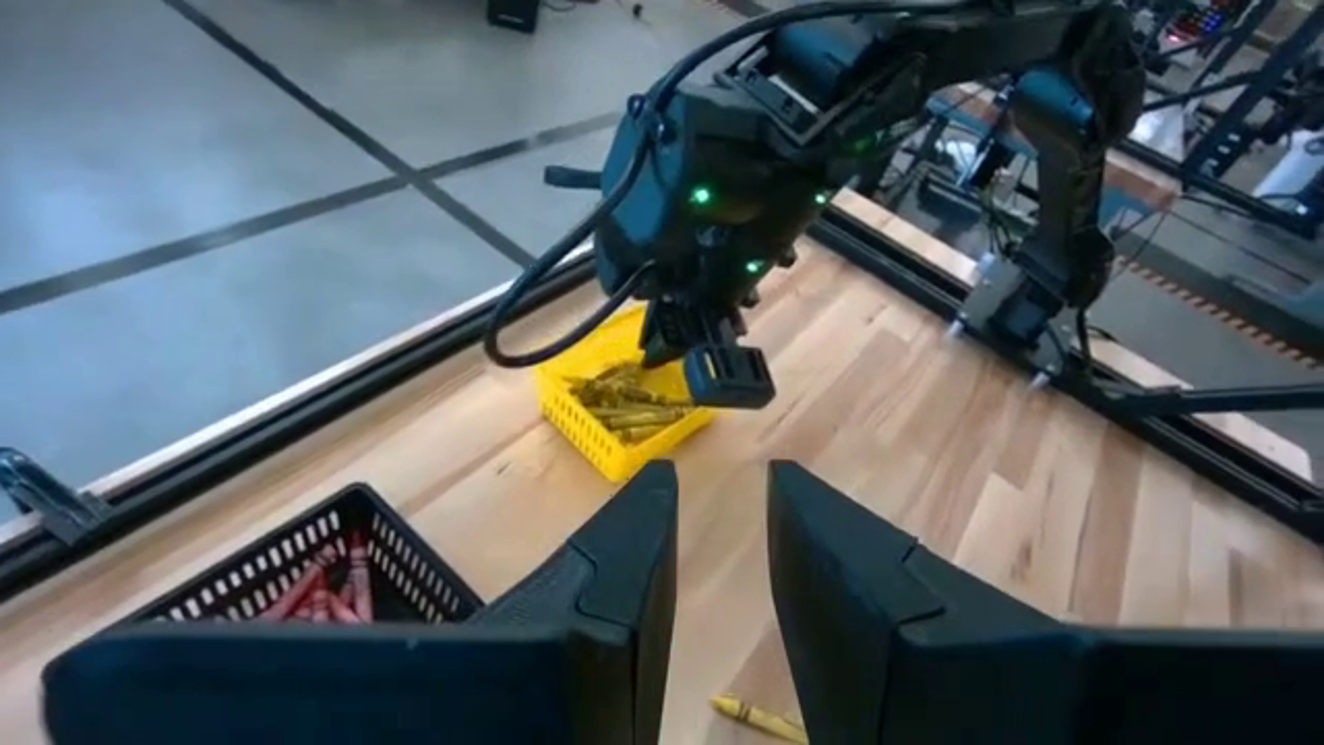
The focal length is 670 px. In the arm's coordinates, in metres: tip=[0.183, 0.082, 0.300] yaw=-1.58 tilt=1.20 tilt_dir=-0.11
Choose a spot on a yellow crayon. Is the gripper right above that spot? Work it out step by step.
Yellow crayon: at (729, 704)
Where the gripper would land: below the image
Offset right in the image ≈ 0.109 m
Offset up in the image ≈ 0.101 m
Image right, in the arm's axes = (cos(yaw), sin(yaw)) = (cos(-1.58), sin(-1.58)) = (-0.009, -1.000)
Image up, in the arm's axes = (-sin(yaw), cos(yaw)) = (1.000, -0.009)
Move = offset right * image right + offset up * image up = 0.109 * (-0.009, -1.000) + 0.101 * (1.000, -0.009) = (0.100, -0.110) m
Target = tip + move = (0.183, 0.082) + (0.100, -0.110) = (0.283, -0.028) m
Length of the move = sqrt(0.100^2 + (-0.110)^2) = 0.149 m
Lined up (within 0.02 m)? 0.149 >= 0.02, so no
